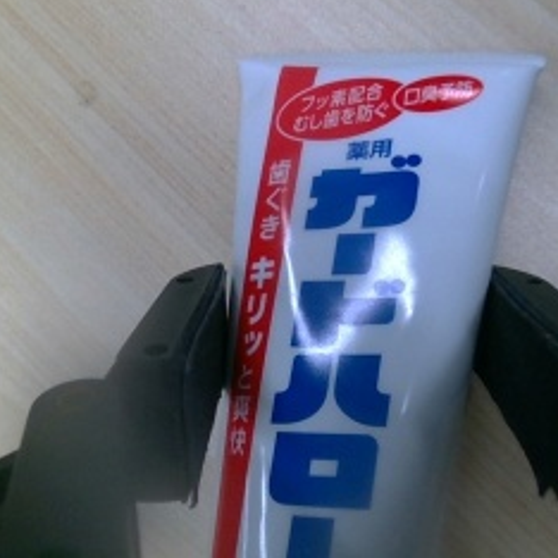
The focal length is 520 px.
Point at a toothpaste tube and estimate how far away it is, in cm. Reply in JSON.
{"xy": [380, 134], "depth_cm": 8.1}
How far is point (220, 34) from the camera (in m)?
0.121
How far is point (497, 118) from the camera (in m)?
0.079
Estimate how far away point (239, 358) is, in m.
0.083
